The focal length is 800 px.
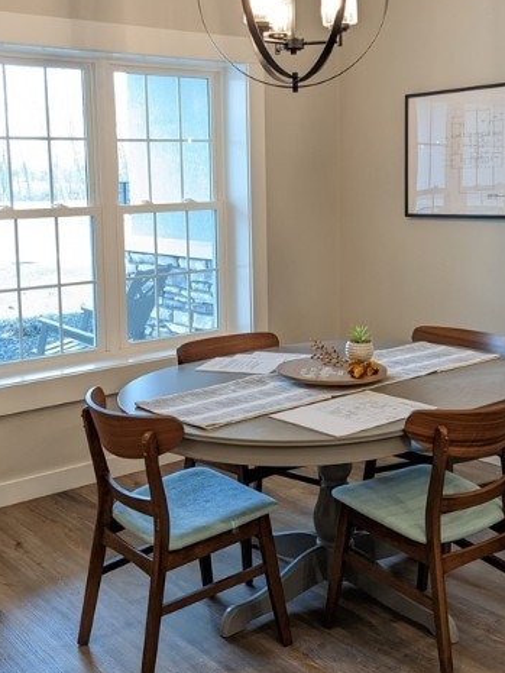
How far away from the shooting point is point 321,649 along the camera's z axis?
2.44 metres

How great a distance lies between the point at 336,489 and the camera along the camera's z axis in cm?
247

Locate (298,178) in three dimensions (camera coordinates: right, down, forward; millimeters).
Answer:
(253, -863, 4316)

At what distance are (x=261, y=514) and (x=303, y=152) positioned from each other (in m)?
2.49

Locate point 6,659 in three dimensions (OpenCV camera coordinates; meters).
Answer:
(-0.72, 0.94, 2.44)

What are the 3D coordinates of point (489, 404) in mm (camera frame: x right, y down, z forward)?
(667, 188, 2279)

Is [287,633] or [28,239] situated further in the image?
[28,239]

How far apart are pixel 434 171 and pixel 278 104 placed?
0.90 metres

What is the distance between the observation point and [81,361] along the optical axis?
3.82m

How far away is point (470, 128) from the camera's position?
12.2 ft

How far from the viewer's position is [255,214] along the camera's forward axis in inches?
164

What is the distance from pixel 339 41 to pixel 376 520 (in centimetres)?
133

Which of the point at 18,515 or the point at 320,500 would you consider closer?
the point at 320,500

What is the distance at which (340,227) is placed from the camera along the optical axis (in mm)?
4544

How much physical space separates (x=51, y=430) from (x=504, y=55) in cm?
267

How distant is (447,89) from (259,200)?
1094mm

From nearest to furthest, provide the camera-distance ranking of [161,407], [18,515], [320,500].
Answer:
[161,407] → [320,500] → [18,515]

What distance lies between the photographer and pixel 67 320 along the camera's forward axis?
3.77 metres

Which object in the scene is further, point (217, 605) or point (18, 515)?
point (18, 515)

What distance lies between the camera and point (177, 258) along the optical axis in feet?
13.5

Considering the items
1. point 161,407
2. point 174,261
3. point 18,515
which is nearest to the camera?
point 161,407

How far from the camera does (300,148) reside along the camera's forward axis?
4.29 metres

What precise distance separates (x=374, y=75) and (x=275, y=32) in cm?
217
